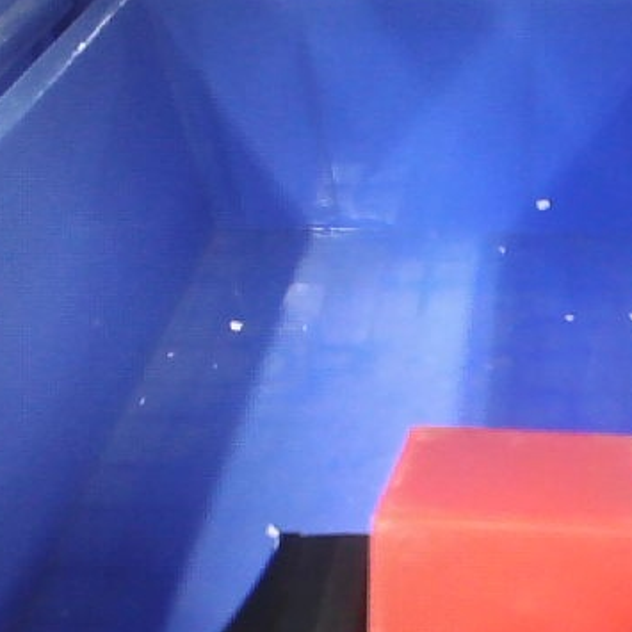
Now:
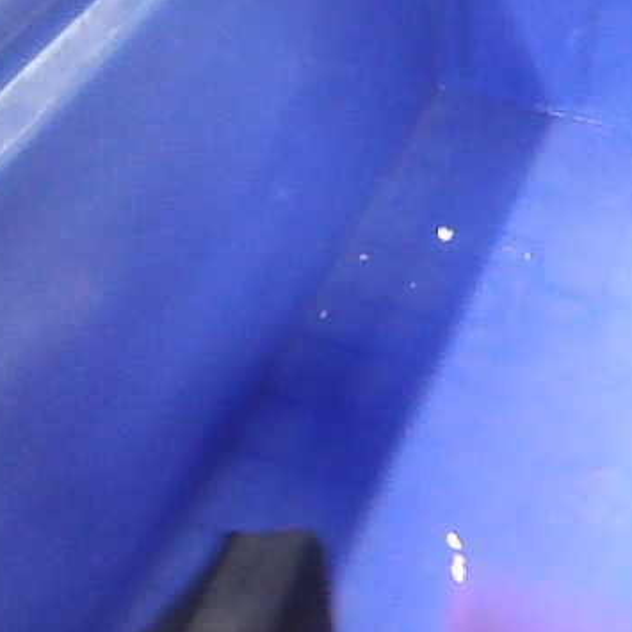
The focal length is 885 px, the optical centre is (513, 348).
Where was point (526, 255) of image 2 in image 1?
[303, 327]
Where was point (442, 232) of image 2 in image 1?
[233, 324]
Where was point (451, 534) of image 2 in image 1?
[270, 527]
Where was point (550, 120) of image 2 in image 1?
[311, 233]
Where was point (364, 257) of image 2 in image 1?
[170, 354]
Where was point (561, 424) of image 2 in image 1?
[347, 435]
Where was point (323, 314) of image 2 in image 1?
[141, 401]
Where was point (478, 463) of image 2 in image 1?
[285, 476]
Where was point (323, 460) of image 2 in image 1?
[159, 500]
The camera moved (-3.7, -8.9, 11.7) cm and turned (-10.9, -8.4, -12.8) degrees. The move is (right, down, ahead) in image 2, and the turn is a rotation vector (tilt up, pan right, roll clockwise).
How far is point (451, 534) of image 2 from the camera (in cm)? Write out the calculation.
Same point in image 1: (270, 527)
Lens distortion: small
Without the rotation = (270, 527) rotated by (10.9, 8.4, 12.8) degrees = (393, 313)
Disparity in y = 313 - 534 = -221 px
Pixels from centre = 313 - 348 = -35 px
Depth = (focal length × move down - pixels from centre × move ahead) / disparity = (885 × (-8.9) - (-35) × 11.7) / (-221) = (-7876.5 - (-409.5)) / (-221) = -7467 / (-221) = 33.8 cm
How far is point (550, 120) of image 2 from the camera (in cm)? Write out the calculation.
Same point in image 1: (311, 233)
Lens distortion: small
Without the rotation = (311, 233) rotated by (10.9, 8.4, 12.8) degrees = (487, 31)
Disparity in y = 31 - 120 = -89 px
Pixels from centre = 31 - 348 = -317 px
Depth = (focal length × move down - pixels from centre × move ahead) / disparity = (885 × (-8.9) - (-317) × 11.7) / (-89) = (-7876.5 - (-3708.9)) / (-89) = -4167.6 / (-89) = 46.8 cm
